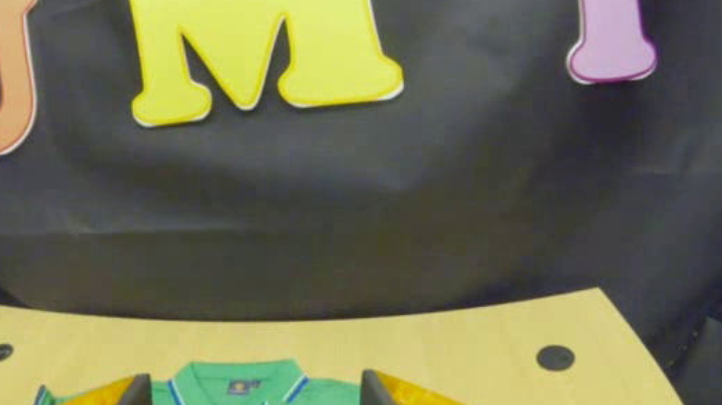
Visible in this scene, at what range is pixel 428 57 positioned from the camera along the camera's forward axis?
513mm

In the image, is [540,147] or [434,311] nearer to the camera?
[540,147]

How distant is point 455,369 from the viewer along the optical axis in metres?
0.547

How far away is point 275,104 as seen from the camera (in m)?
0.530

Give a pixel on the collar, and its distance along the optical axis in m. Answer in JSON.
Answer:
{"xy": [238, 386], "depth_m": 0.519}

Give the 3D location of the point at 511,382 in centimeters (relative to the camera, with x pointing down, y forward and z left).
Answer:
(26.0, 51.2, -21.1)

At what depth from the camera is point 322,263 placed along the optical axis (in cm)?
62.7

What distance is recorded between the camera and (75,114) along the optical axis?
0.517 metres

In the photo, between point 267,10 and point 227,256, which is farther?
point 227,256

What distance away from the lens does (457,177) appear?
0.574 metres

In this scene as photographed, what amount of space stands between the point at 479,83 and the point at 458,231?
22.8 centimetres

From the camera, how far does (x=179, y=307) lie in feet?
2.171

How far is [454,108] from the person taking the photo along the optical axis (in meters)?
0.537

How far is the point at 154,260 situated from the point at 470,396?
0.506m

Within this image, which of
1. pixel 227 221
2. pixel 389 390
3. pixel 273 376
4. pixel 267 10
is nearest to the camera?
pixel 389 390

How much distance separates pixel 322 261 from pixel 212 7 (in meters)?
0.420

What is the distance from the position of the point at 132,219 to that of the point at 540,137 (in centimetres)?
59.3

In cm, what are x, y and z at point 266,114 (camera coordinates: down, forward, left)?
(-12.6, 53.3, 11.6)
